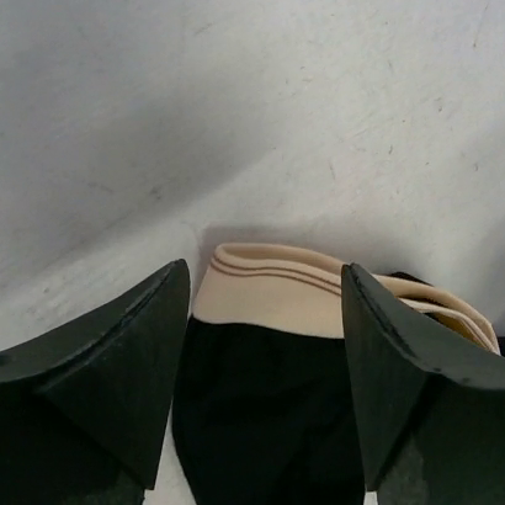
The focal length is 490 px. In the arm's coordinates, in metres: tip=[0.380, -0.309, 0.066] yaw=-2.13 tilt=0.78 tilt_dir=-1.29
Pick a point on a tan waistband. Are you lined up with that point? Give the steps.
Tan waistband: pixel (274, 286)
Spot straight below the gripper: (201, 223)
Gap right in the picture ~ 0.023 m
Gap up in the picture ~ -0.026 m
Picture right, in the arm's axes = (cos(yaw), sin(yaw)) = (cos(-2.13), sin(-2.13)) = (-0.531, -0.848)
Picture up, in the arm's axes = (-sin(yaw), cos(yaw)) = (0.848, -0.531)
Move = gap right * picture right + gap up * picture up = 0.023 * (-0.531, -0.848) + (-0.026) * (0.848, -0.531) = (-0.034, -0.006) m
Goal = tip + move = (0.380, -0.309) + (-0.034, -0.006) = (0.346, -0.315) m
Length of the move = sqrt((-0.034)**2 + (-0.006)**2) = 0.035 m
Lined up (within 0.02 m)? 0.035 >= 0.02, so no
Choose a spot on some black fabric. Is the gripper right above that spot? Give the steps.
Black fabric: pixel (265, 428)
Spot straight below the gripper: (201, 223)
Gap right in the picture ~ 0.026 m
Gap up in the picture ~ -0.110 m
Picture right, in the arm's axes = (cos(yaw), sin(yaw)) = (cos(-2.13), sin(-2.13)) = (-0.531, -0.848)
Picture up, in the arm's axes = (-sin(yaw), cos(yaw)) = (0.848, -0.531)
Move = gap right * picture right + gap up * picture up = 0.026 * (-0.531, -0.848) + (-0.110) * (0.848, -0.531) = (-0.107, 0.036) m
Goal = tip + move = (0.380, -0.309) + (-0.107, 0.036) = (0.273, -0.273) m
Length of the move = sqrt((-0.107)**2 + 0.036**2) = 0.113 m
Lined up (within 0.02 m)? 0.113 >= 0.02, so no
